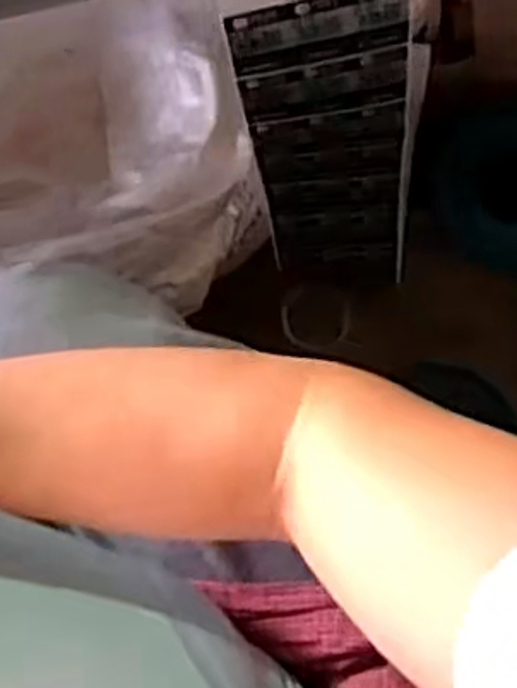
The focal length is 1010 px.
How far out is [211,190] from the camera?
2.151 ft

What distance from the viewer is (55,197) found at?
0.66 metres

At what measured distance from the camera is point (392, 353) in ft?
3.15

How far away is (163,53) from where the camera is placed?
25.90 inches

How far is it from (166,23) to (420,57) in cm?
34.5

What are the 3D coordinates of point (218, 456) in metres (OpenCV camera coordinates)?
(-0.013, 0.037, 0.350)

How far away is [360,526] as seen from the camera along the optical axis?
31.7 centimetres

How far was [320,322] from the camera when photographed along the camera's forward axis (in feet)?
3.13

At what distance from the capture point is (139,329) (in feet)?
1.67

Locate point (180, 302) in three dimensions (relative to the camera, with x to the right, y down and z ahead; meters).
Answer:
(-0.054, -0.030, 0.713)

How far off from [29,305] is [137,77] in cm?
23.2

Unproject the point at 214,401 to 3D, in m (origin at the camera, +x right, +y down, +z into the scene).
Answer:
(-0.014, 0.019, 0.349)

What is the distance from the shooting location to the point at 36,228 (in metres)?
0.65

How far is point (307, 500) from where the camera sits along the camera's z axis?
33.6 cm
